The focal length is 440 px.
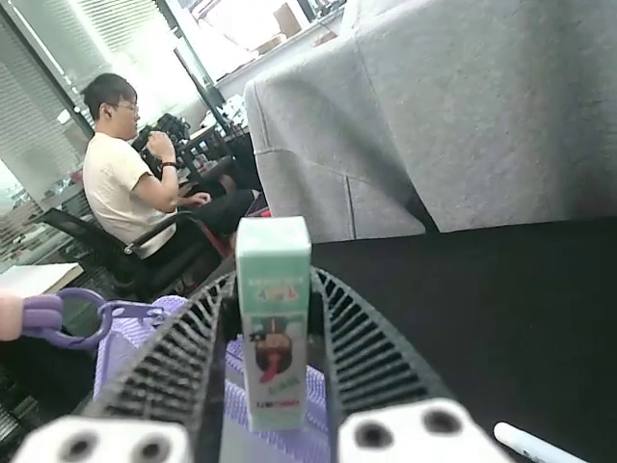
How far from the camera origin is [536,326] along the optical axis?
31.6 cm

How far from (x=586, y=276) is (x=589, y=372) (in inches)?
3.60

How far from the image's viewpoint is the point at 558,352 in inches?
11.40

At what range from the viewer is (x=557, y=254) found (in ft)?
1.206

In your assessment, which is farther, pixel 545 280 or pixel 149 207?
pixel 149 207

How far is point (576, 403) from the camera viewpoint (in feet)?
0.839

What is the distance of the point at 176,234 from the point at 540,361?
4.671 ft

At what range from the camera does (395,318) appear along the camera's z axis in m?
0.397

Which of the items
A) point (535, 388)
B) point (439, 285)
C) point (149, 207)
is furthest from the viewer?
point (149, 207)

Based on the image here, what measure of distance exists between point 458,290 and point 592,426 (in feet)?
0.522

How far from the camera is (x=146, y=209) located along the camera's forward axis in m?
1.544

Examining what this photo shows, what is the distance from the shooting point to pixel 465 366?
31.7 centimetres

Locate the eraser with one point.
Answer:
(272, 319)

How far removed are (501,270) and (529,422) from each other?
150mm

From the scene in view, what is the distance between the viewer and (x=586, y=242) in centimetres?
36.2

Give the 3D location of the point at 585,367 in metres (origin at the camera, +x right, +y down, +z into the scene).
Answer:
(0.175, 0.087, 0.272)

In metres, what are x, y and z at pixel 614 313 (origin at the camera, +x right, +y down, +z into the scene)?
(0.209, 0.058, 0.293)
